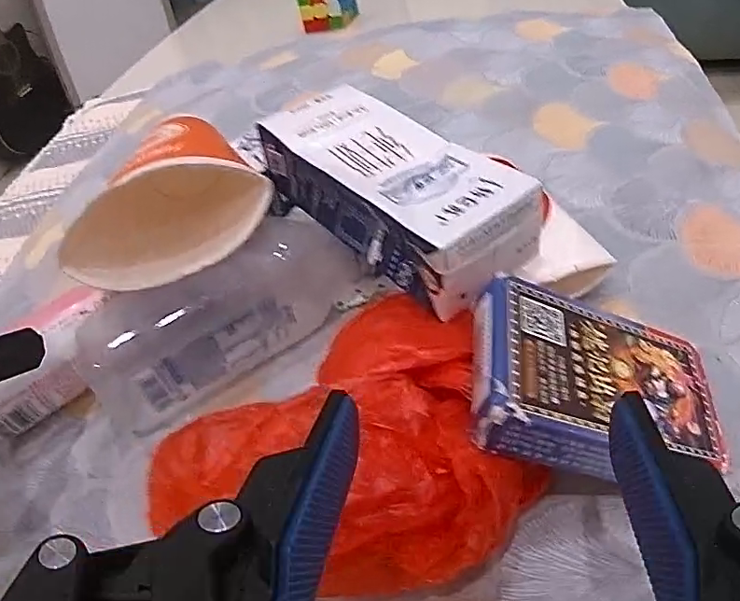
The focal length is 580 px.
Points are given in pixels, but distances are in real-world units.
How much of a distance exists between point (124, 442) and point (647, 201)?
299 mm

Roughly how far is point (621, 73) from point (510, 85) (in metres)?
0.090

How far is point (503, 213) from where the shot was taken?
7.75 inches

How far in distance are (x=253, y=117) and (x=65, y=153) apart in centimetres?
26.4

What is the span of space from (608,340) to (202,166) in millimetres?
172

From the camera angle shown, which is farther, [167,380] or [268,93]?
[268,93]

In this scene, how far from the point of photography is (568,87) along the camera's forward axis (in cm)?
39.6

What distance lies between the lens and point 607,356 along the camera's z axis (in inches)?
7.12

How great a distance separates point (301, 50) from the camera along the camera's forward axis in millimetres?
565

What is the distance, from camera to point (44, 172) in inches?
21.57

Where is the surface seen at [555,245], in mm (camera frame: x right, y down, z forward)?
(81, -24, 243)

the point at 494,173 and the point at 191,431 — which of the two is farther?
the point at 494,173

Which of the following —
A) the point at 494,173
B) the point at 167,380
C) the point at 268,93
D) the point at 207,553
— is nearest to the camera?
the point at 207,553

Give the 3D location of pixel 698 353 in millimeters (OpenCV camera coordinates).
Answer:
(125, 22, 195)

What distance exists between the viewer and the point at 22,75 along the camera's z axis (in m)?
1.701

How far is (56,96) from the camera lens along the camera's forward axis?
1.866 meters

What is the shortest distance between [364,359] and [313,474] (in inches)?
3.90

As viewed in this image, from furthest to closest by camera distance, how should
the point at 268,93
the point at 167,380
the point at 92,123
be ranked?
the point at 92,123
the point at 268,93
the point at 167,380

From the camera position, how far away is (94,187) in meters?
0.461

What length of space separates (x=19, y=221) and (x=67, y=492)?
343 millimetres

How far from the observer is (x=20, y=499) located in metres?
0.242

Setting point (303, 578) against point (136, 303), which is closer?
point (303, 578)

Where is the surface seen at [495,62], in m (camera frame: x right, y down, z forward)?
(0.101, -0.202, 0.450)
